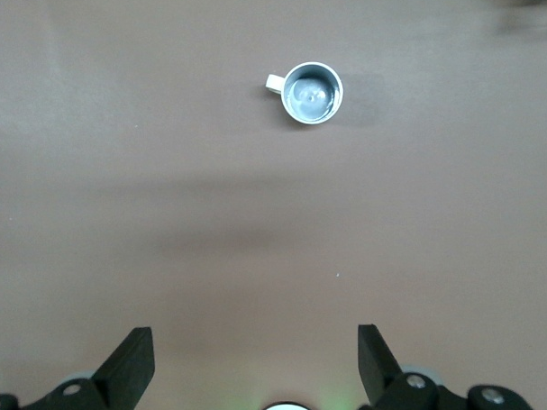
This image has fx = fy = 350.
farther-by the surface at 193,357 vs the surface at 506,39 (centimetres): 18.5
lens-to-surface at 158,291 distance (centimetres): 67.1
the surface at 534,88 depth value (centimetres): 52.4
